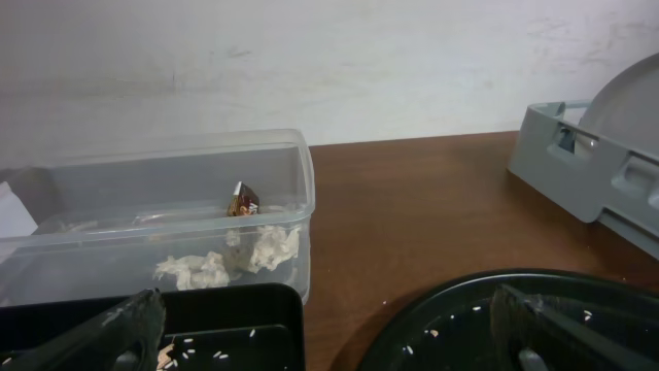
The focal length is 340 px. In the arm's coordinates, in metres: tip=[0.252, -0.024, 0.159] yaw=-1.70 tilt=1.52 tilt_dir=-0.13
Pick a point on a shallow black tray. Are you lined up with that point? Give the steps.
Shallow black tray: at (213, 314)
Where the gripper would land if it went straight down: below the image
Gap right in the image ≈ -0.100 m
Gap up in the image ≈ 0.125 m
Image right, in the arm's axes = (cos(yaw), sin(yaw)) = (cos(-1.70), sin(-1.70)) = (-0.129, -0.992)
Image up, in the arm's axes = (-sin(yaw), cos(yaw)) = (0.992, -0.129)
Move = gap right × image right + gap up × image up = -0.100 × (-0.129, -0.992) + 0.125 × (0.992, -0.129) = (0.137, 0.083) m
New position = tip + move = (0.252, -0.024) + (0.137, 0.083) = (0.389, 0.059) m
Length of the move = √(0.137² + 0.083²) = 0.160 m
Lined up (within 0.02 m)? 0.160 ≥ 0.02, so no
